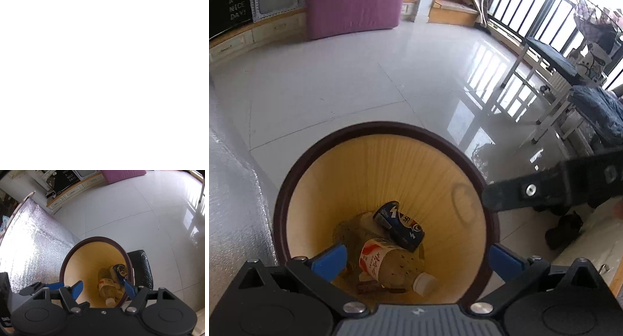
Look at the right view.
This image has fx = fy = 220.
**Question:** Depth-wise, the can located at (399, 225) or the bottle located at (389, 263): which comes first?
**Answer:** bottle

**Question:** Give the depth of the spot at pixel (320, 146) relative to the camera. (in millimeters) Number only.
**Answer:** 228

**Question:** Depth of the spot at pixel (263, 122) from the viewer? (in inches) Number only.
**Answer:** 32.5

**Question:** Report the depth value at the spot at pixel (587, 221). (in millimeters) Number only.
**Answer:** 810

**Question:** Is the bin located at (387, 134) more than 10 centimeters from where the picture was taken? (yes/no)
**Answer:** Yes

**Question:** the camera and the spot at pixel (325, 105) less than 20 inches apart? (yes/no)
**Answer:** No

